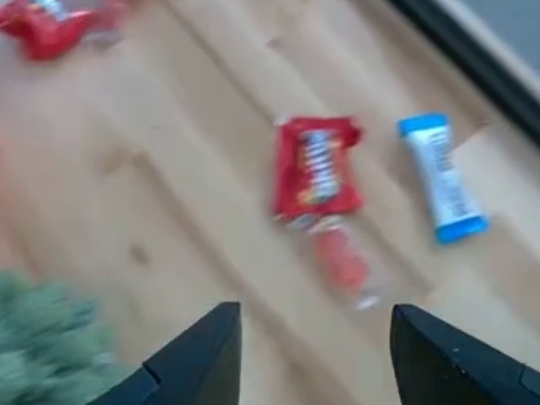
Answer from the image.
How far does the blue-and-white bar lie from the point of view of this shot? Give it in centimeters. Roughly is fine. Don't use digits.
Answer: Thirty-four centimetres.
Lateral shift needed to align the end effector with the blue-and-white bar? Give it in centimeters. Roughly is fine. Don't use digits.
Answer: Ten centimetres right.
